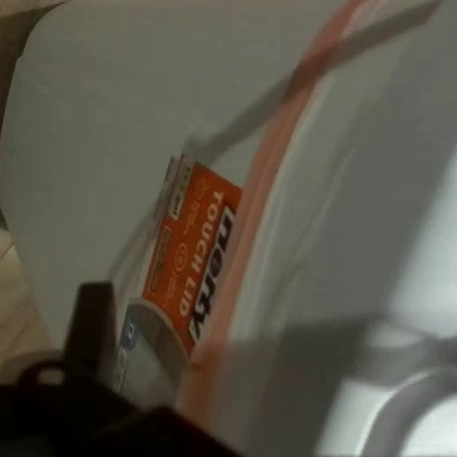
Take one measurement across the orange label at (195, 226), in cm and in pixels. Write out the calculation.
True size ≈ 5.5 cm
Edge pixels: (170, 322), (210, 170)
Apparent size = √((210 − 170)² + (322 − 170)²) = 157 px
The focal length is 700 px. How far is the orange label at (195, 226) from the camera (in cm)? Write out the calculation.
Depth = focal length × true size ÷ apparent size = 700 × 5.5 ÷ 157 = 24.5 cm
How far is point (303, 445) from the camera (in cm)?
15.3
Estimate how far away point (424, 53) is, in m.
0.147
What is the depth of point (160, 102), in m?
0.305
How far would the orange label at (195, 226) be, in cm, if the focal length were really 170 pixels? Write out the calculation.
Depth = focal length × true size ÷ apparent size = 170 × 5.5 ÷ 157 = 6.0 cm
